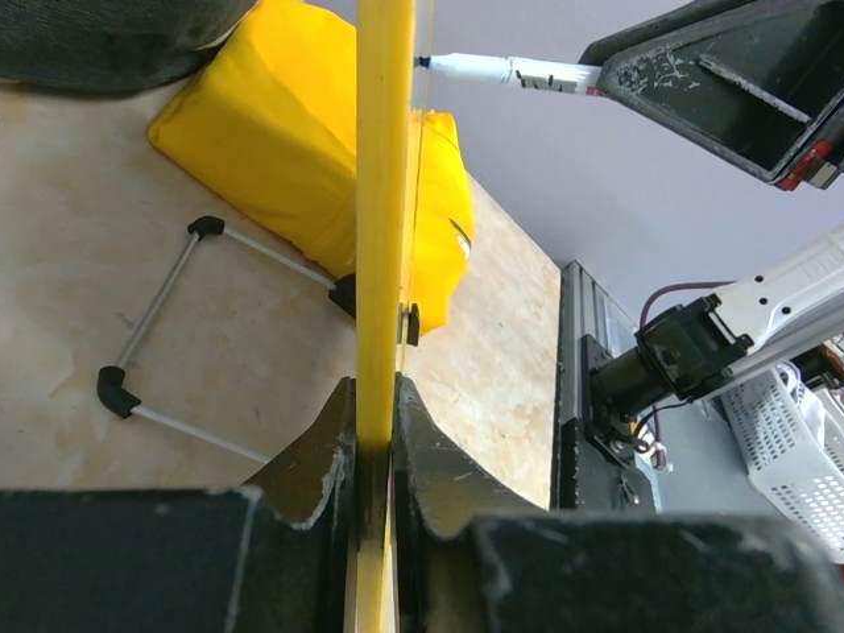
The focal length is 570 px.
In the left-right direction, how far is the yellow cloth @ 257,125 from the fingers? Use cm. 7.6 centimeters left
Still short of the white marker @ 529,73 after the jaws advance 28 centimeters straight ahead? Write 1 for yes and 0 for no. 0
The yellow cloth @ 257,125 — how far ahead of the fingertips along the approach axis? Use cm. 25.3 centimeters
